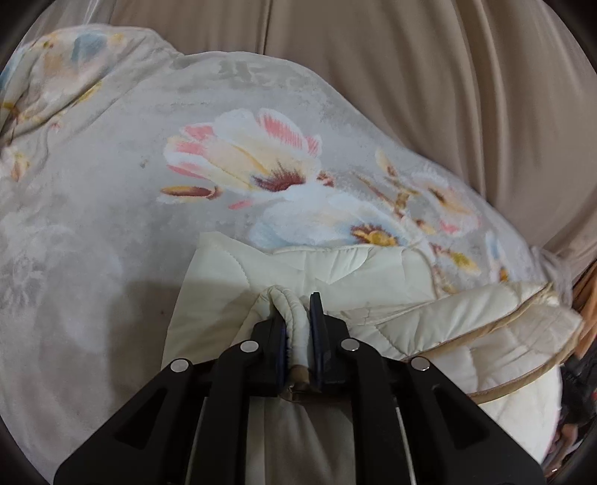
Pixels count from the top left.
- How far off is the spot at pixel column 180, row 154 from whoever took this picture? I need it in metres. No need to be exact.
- 0.21 metres
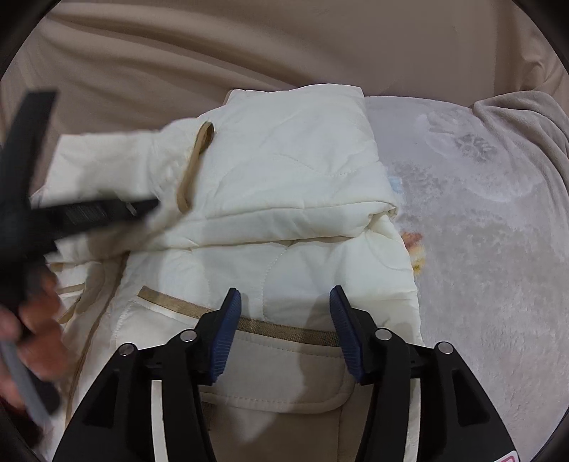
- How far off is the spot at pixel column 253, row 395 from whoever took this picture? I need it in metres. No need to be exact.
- 0.10 metres
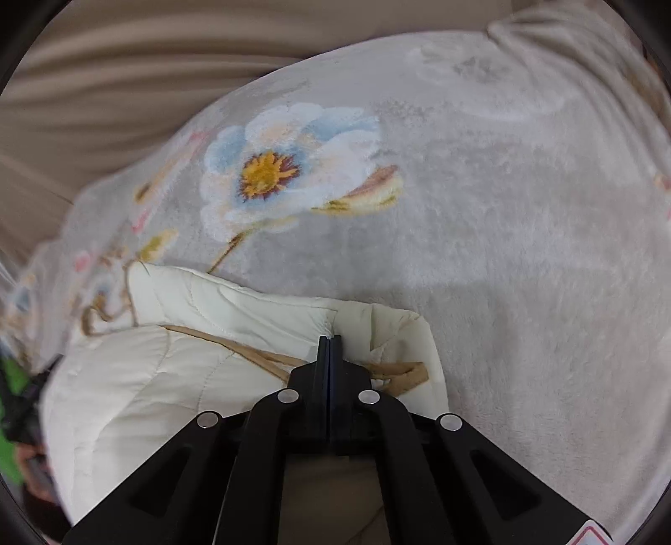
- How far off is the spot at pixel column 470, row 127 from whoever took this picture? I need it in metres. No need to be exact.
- 0.16 metres
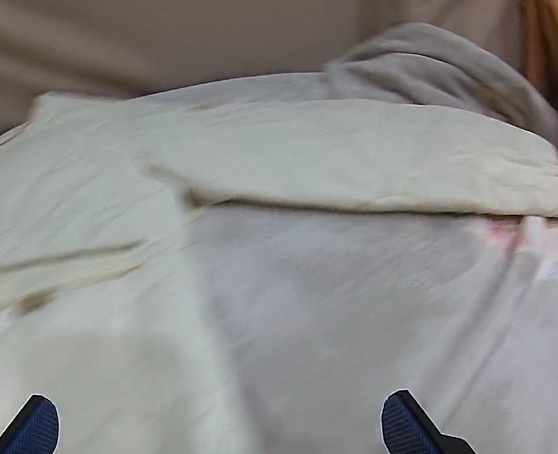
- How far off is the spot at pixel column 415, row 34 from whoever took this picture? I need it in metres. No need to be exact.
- 0.48 metres
